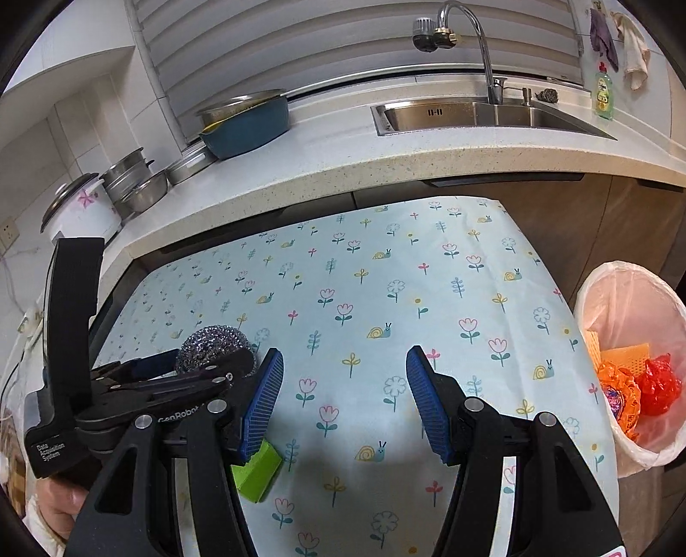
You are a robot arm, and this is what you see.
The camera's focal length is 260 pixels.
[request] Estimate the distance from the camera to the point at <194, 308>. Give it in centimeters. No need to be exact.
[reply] Roughly 31 centimeters
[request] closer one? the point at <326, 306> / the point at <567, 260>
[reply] The point at <326, 306>
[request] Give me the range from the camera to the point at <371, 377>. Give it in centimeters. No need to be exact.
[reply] Roughly 19 centimeters
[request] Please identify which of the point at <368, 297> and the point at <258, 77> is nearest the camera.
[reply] The point at <368, 297>
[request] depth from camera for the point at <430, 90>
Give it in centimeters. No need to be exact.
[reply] Roughly 64 centimeters
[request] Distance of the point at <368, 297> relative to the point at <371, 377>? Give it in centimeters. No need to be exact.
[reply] Roughly 8 centimeters
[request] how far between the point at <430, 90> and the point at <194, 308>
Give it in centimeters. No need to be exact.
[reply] Roughly 87 centimeters
